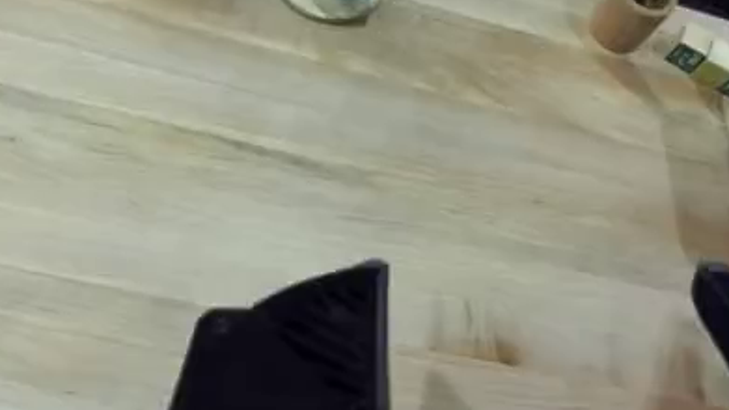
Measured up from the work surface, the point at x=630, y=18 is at 4.5 cm.
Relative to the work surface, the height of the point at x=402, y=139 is 0.0 cm.
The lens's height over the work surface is 50.5 cm.
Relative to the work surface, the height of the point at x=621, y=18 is 3.7 cm.
